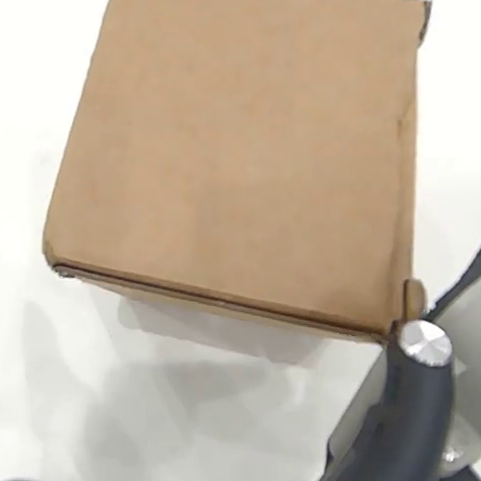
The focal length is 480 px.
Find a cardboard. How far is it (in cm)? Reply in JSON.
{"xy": [238, 160], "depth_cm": 10.3}
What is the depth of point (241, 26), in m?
0.11
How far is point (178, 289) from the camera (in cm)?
9.8
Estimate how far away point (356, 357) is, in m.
0.17
